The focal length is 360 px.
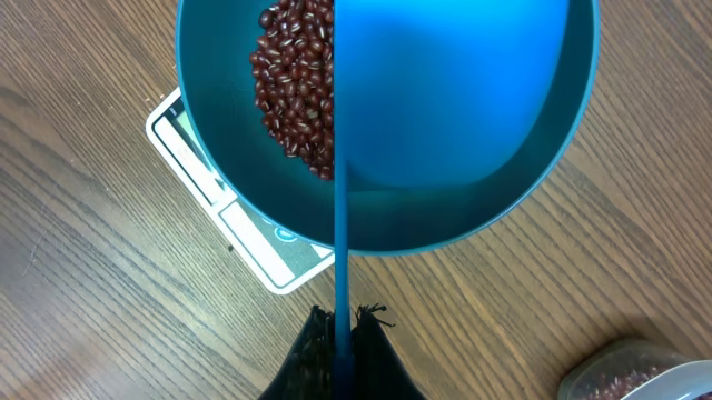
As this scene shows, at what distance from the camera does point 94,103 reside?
25.5 cm

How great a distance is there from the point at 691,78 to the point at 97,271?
434 millimetres

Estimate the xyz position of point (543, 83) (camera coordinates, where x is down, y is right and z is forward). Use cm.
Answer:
(-4.9, 8.2, 15.4)

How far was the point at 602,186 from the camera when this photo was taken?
24.1cm

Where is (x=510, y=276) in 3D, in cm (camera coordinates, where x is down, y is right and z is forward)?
(5.5, 11.1, 25.3)

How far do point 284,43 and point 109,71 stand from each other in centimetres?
15.2

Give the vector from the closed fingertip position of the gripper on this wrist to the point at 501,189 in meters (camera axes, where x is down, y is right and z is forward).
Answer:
(-0.039, 0.065, 0.062)

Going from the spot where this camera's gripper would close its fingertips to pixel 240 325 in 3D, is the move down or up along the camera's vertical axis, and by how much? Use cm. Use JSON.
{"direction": "down", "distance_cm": 6.0}

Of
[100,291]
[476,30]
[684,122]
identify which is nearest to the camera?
[476,30]

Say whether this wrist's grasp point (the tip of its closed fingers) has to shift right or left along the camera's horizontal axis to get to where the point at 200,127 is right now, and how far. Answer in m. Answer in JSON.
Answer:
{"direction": "left", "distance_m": 0.064}

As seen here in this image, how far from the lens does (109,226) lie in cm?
26.6

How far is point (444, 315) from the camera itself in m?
0.259

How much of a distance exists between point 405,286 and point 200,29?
20.0 centimetres

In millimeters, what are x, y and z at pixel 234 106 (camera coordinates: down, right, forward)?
(-46, -59, 179)

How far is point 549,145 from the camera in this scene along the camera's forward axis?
0.146 m

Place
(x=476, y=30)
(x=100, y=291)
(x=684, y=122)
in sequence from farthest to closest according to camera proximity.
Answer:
(x=100, y=291), (x=684, y=122), (x=476, y=30)

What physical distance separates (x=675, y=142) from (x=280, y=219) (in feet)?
0.851

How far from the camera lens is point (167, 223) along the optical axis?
26.3cm

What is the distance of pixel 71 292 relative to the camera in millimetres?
275

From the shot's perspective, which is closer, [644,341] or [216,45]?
[216,45]

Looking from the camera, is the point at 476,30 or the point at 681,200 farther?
the point at 681,200

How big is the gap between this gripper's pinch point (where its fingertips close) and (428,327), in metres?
0.185

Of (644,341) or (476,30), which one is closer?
(476,30)

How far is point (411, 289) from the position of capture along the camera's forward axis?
0.258 meters

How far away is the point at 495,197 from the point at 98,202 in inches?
10.72

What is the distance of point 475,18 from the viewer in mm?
157

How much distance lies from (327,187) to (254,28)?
0.304ft
